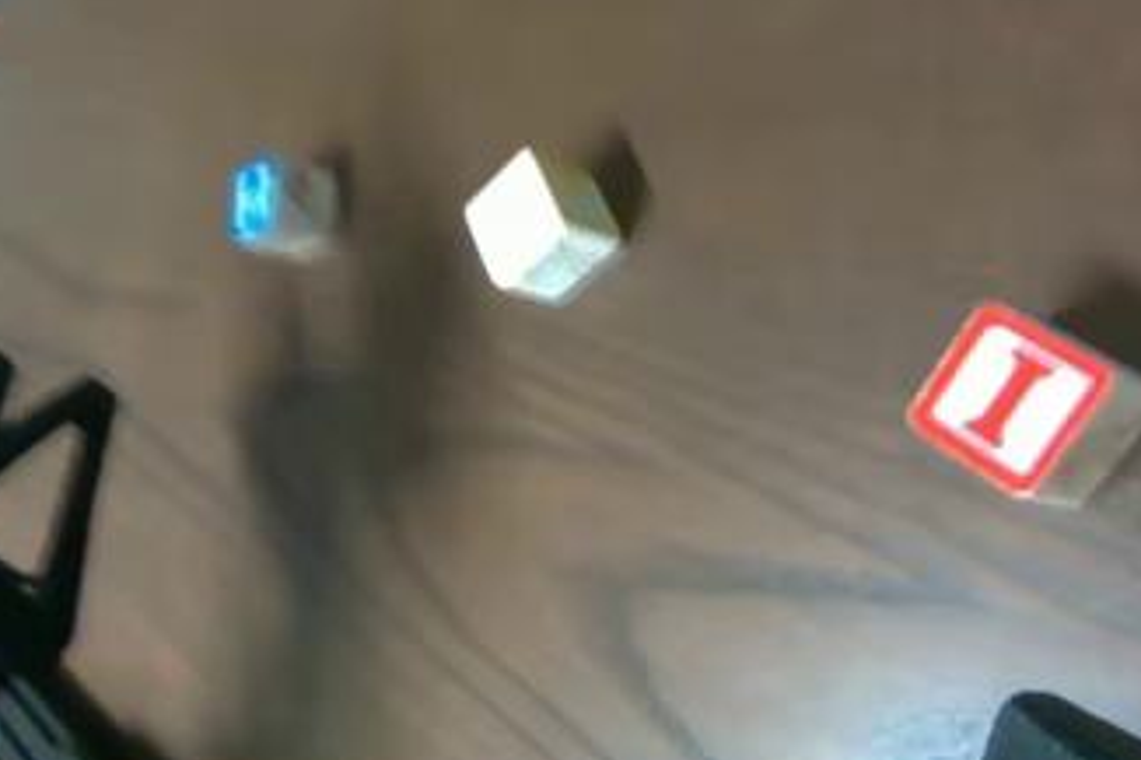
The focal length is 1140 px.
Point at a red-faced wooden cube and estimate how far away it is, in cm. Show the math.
Position in the image: (1034, 411)
Opposite edges: (945, 352), (1117, 461)
Size in pixels = sqrt((1117 - 945)^2 + (461 - 352)^2) = 204 px
Physical size: about 4.1 cm
Depth = focal length * physical size / size in pixels = 1140 * 4.1 / 204 = 22.9 cm
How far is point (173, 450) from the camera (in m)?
0.53
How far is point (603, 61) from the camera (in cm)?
36.0
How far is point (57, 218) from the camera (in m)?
0.67
